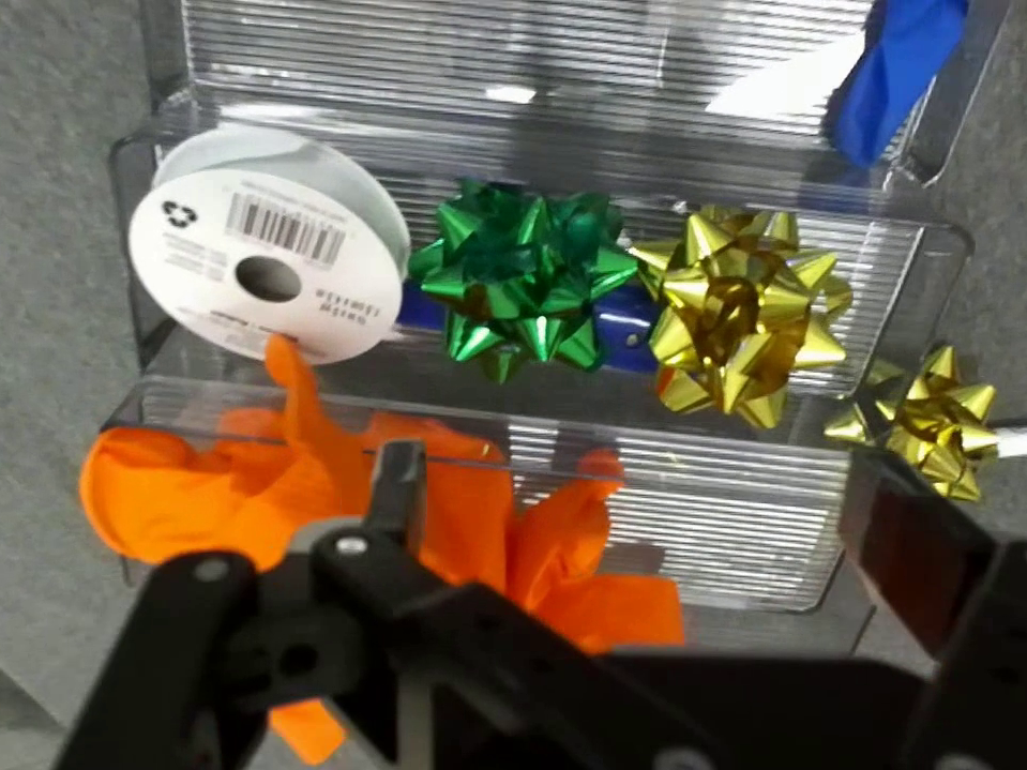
**Does the white spool measure wider than 11 cm across?**
No

